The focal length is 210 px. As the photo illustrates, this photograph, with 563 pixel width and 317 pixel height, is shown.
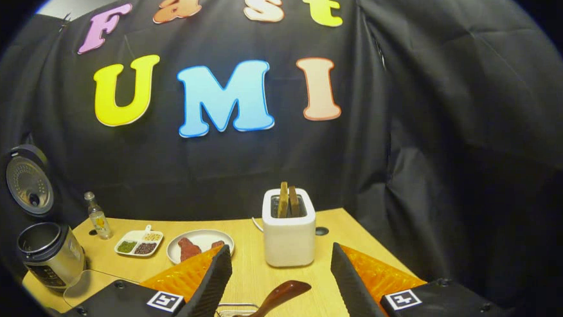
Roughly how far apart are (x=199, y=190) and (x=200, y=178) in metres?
0.056

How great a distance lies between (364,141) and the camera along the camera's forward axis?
816 millimetres

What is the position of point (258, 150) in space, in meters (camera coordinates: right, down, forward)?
(-0.085, -0.033, 0.764)

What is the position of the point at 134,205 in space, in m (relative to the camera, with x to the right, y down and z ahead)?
(-0.625, 0.223, 0.690)

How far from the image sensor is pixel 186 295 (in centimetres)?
6.8

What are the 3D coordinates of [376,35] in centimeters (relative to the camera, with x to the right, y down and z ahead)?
(46.9, -69.1, 76.4)

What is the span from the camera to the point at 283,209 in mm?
436

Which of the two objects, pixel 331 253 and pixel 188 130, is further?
pixel 188 130

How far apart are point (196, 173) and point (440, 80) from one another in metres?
0.994

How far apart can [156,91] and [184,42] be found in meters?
0.257

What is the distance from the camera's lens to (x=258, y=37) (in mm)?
698

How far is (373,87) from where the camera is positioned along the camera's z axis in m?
0.785

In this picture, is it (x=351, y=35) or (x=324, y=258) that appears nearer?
(x=324, y=258)

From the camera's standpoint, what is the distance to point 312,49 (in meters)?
0.750

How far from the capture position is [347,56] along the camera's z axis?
30.83 inches

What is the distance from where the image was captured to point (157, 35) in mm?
594

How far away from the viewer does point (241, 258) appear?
1.600 feet

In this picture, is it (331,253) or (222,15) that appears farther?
(222,15)

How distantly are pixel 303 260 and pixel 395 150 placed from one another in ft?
2.149

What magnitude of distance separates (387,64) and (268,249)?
94.8cm

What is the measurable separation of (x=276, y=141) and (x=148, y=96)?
54.8cm
